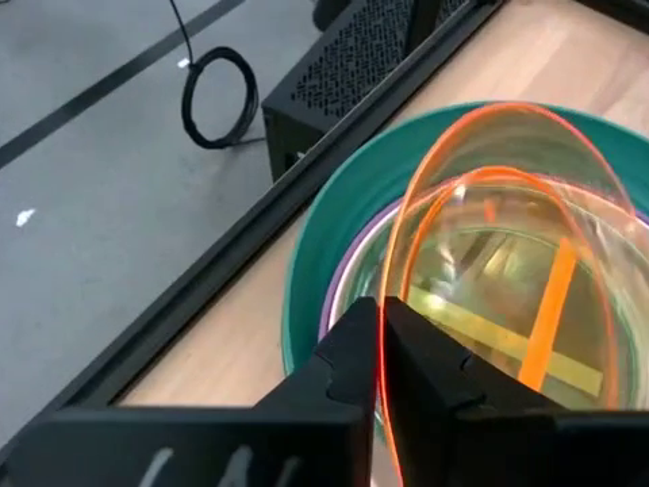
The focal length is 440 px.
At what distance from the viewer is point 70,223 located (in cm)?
130.4

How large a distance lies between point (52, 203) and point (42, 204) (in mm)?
27

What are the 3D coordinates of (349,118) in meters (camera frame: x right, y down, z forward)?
(0.018, -0.086, 0.304)

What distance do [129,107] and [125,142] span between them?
0.157m

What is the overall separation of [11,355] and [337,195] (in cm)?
124.1

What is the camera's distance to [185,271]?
0.829ft

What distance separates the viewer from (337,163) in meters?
0.293

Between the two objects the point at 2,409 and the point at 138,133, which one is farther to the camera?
the point at 138,133

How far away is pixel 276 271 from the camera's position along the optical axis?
27.2 cm

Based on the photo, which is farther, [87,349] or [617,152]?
[87,349]

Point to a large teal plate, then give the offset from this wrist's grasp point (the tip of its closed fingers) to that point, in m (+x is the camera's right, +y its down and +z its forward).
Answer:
(307, 271), offset (-0.021, -0.007, 0.105)

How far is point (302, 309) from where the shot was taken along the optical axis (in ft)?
0.679

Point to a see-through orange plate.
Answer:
(509, 203)

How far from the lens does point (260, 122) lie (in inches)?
58.28

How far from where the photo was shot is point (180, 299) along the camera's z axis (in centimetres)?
24.9

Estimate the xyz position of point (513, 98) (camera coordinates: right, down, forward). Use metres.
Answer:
(0.150, -0.116, 0.344)

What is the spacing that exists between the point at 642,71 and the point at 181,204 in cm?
120.4

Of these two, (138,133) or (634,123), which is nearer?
(634,123)

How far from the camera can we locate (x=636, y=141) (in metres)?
0.247
